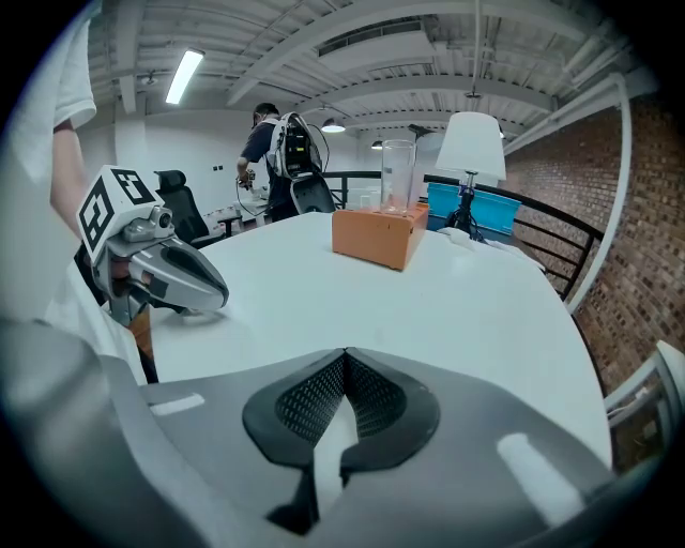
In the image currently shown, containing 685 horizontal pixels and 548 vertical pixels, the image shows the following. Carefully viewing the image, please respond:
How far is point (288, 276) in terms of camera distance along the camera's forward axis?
248 millimetres

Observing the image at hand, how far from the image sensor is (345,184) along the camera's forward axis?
1.895 meters

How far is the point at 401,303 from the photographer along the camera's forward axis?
19.5 centimetres

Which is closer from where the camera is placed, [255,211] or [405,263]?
[405,263]

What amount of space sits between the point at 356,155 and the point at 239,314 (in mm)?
6158

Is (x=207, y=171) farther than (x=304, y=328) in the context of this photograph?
Yes

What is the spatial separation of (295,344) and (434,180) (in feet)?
5.729

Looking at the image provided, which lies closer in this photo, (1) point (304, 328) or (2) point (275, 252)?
(1) point (304, 328)

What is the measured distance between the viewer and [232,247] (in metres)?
0.356

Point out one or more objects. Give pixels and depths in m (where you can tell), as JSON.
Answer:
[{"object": "person", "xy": [264, 147]}, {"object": "lamp", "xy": [471, 145], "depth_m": 0.284}, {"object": "box", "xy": [380, 231], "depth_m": 0.246}, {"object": "cup", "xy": [398, 177]}]

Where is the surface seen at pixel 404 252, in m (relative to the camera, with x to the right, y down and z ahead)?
(0.092, -0.028, 0.238)

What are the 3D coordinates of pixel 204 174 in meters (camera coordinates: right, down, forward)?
(-2.727, -1.874, 2.304)

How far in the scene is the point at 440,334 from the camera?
5.96 inches

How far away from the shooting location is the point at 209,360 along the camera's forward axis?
0.395 feet

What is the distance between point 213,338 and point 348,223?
255mm

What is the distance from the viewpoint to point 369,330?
6.39 inches

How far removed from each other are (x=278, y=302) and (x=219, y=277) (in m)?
0.078

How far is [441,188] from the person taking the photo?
60.3cm
